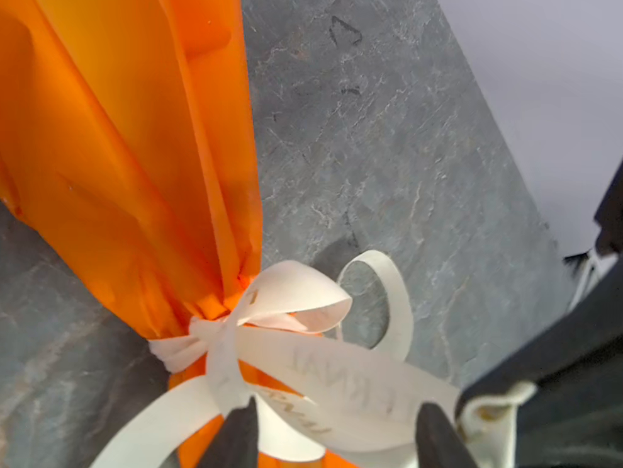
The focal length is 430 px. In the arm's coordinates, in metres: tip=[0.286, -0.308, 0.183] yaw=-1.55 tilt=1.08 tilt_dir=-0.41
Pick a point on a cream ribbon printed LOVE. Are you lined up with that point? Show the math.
Cream ribbon printed LOVE: pixel (350, 412)
Where the gripper would land, going straight down: (129, 428)
Offset right in the image ≈ 0.021 m
Offset up in the image ≈ 0.005 m
Image right, in the arm's axes = (cos(yaw), sin(yaw)) = (cos(-1.55), sin(-1.55)) = (0.021, -1.000)
Image up, in the arm's axes = (-sin(yaw), cos(yaw)) = (1.000, 0.021)
Move = offset right × image right + offset up × image up = 0.021 × (0.021, -1.000) + 0.005 × (1.000, 0.021) = (0.005, -0.021) m
Target = tip + move = (0.286, -0.308) + (0.005, -0.021) = (0.291, -0.329) m
Distance to move = √(0.005² + (-0.021)²) = 0.022 m
Lined up (within 0.02 m)? 0.022 ≥ 0.02, so no
